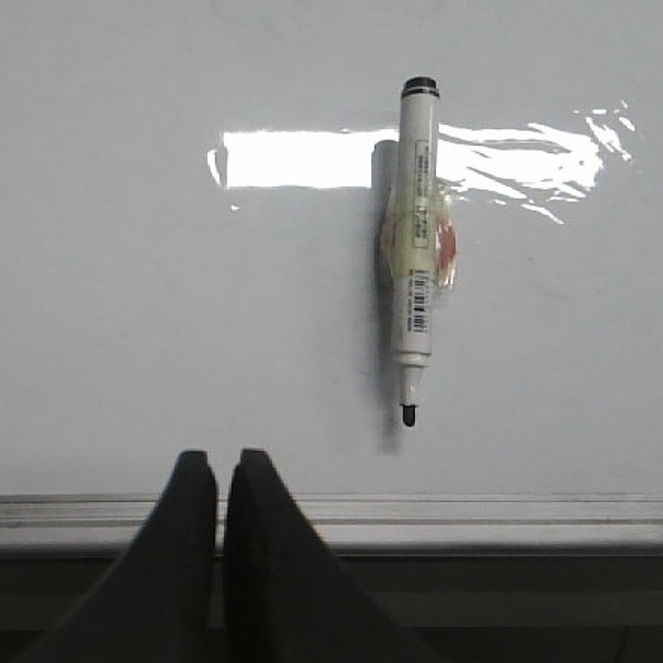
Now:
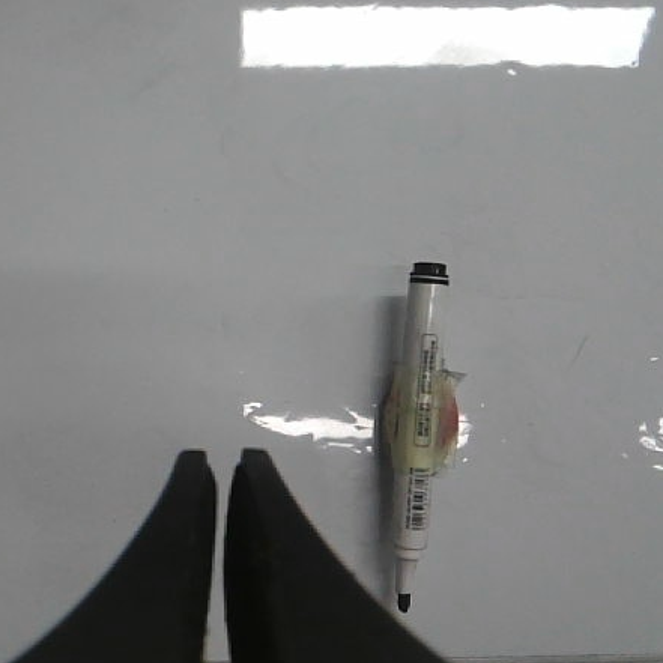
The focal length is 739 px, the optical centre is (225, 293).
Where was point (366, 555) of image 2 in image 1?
[367, 383]
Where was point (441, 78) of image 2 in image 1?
out of view
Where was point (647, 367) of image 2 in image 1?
[641, 205]
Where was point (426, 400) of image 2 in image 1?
[422, 203]
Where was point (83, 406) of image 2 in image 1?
[70, 231]
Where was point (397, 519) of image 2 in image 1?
[398, 324]
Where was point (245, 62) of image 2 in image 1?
out of view
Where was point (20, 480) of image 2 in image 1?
[0, 300]
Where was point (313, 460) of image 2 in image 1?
[308, 288]
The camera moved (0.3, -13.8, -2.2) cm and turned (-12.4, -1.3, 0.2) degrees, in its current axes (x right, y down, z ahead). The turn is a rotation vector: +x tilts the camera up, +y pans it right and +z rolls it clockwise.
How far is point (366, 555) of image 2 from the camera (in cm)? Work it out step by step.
Same point in image 1: (367, 383)
Lens distortion: small
Corrected for the turn = (367, 383) rotated by (12.4, 1.3, -0.2) degrees = (384, 222)
Disparity in y = 222 - 555 = -333 px
Pixels from centre = 222 - 293 = -71 px
Depth = (focal length * move down - pixels from centre * move ahead) / disparity = (739 * (-13.8) - (-71) * (-2.2)) / (-333) = (-10198.2 - 156.2) / (-333) = -10354.4 / (-333) = 31.1 cm
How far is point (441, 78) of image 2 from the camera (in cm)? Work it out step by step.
Same point in image 1: out of view, so can't triangulate
Depth ≈ 33.0 cm
